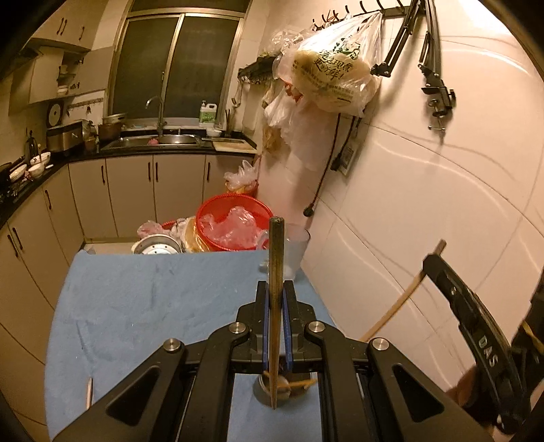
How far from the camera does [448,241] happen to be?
0.295 m

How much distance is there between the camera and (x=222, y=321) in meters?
0.417

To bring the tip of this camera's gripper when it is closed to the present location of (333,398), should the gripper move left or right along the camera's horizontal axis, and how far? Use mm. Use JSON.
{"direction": "right", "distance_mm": 18}

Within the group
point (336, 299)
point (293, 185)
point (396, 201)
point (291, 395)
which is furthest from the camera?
point (293, 185)

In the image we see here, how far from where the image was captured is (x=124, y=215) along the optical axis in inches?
50.83

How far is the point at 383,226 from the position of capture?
46.3 cm

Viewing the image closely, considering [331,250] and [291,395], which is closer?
[291,395]

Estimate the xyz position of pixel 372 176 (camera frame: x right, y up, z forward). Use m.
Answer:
(0.263, 0.147, 0.483)

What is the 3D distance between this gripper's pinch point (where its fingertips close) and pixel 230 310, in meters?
0.356

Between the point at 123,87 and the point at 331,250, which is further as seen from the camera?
the point at 123,87

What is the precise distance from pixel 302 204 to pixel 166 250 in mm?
606

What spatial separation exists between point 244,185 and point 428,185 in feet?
3.461

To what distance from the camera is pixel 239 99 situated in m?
1.491

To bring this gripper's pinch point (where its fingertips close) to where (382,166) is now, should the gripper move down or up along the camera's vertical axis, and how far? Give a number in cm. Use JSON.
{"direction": "up", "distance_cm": 20.0}

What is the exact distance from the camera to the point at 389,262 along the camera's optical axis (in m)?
0.444

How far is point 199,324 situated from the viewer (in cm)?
39.7

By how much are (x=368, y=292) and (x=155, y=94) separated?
2052mm

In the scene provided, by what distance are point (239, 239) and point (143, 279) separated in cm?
37.9

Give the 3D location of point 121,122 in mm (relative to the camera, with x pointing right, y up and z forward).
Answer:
(-1245, 919, 1216)

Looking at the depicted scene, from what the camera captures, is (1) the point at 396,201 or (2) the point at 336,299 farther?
(2) the point at 336,299

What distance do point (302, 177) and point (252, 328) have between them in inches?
31.31

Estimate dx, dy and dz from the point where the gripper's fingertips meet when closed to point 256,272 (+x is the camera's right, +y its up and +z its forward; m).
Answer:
(-0.041, -0.073, 0.436)

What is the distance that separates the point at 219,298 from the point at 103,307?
0.959 ft

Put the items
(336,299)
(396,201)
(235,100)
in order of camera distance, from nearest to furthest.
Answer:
1. (396,201)
2. (336,299)
3. (235,100)

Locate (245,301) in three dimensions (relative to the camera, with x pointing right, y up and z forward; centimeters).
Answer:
(-6.1, -16.2, 47.7)

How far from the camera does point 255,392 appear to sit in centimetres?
29.1

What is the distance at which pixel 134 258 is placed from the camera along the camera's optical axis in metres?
0.485
